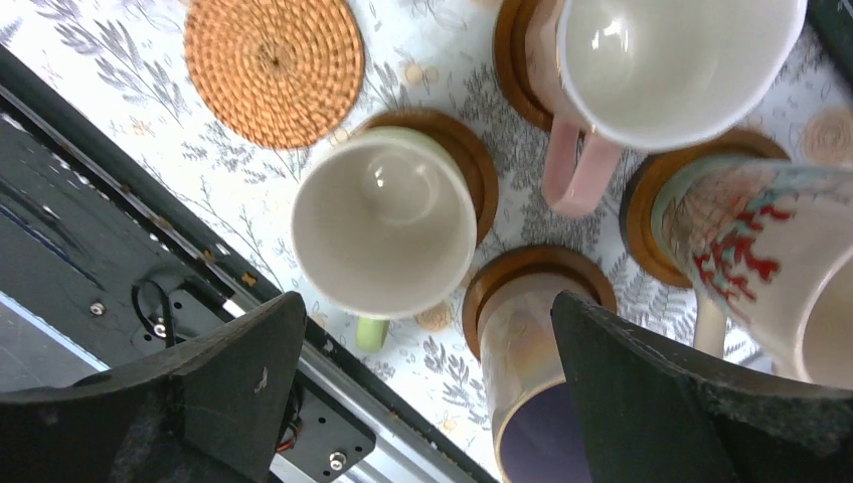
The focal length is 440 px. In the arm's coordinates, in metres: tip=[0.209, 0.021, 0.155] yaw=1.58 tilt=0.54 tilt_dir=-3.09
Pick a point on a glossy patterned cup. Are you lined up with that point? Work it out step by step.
Glossy patterned cup: at (750, 215)
Spot straight below the gripper: (436, 204)
Error right in the picture ≈ 0.143 m
Error up in the picture ≈ 0.015 m (measured parallel to the ground, though from here the point appears below the landing spot)
Picture right, in the arm's axes = (cos(yaw), sin(yaw)) = (cos(1.58), sin(1.58)) = (-0.009, 1.000)
Picture up, in the arm's axes = (-sin(yaw), cos(yaw)) = (-1.000, -0.009)
Move = error right · picture right + error up · picture up = 0.143 · (-0.009, 1.000) + 0.015 · (-1.000, -0.009) = (-0.016, 0.143) m
Target = tip + move = (0.209, 0.021) + (-0.016, 0.143) = (0.193, 0.164) m
Length of the move = √((-0.016)² + 0.143²) = 0.144 m
Lined up (within 0.02 m)? 0.144 ≥ 0.02, so no
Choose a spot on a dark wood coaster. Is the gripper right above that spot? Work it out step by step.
Dark wood coaster: at (546, 259)
Spot straight below the gripper: (436, 204)
Error right in the picture ≈ 0.075 m
Error up in the picture ≈ -0.040 m
Picture right, in the arm's axes = (cos(yaw), sin(yaw)) = (cos(1.58), sin(1.58)) = (-0.009, 1.000)
Picture up, in the arm's axes = (-sin(yaw), cos(yaw)) = (-1.000, -0.009)
Move = error right · picture right + error up · picture up = 0.075 · (-0.009, 1.000) + (-0.040) · (-1.000, -0.009) = (0.039, 0.075) m
Target = tip + move = (0.209, 0.021) + (0.039, 0.075) = (0.248, 0.096) m
Length of the move = √(0.039² + 0.075²) = 0.085 m
Lined up (within 0.02 m)? 0.085 ≥ 0.02, so no
